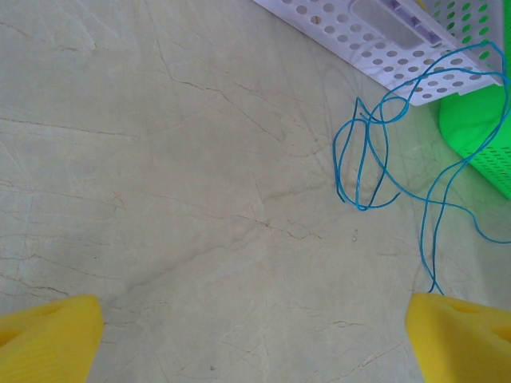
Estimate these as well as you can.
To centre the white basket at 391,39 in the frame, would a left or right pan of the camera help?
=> right
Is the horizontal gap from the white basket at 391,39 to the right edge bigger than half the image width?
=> no
